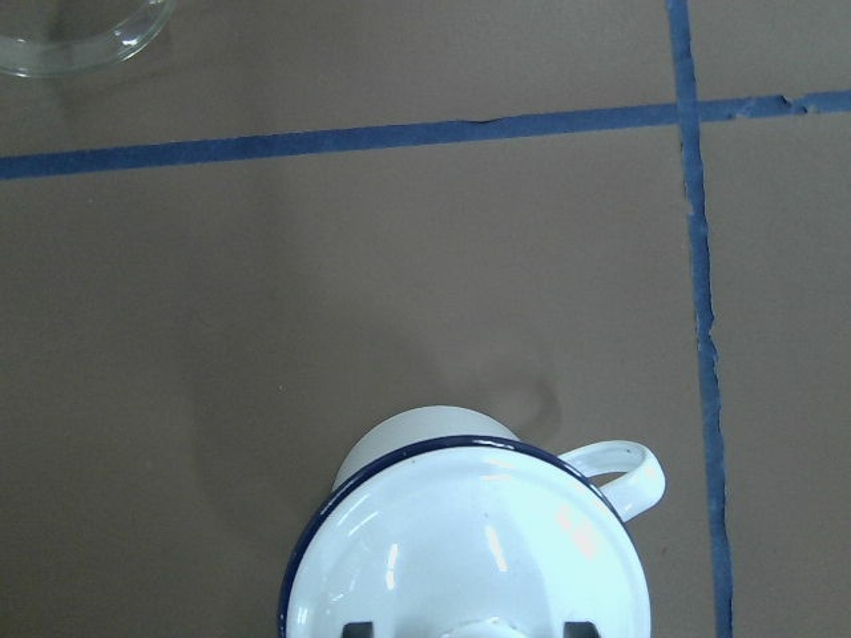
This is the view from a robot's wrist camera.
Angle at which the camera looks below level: 86 deg
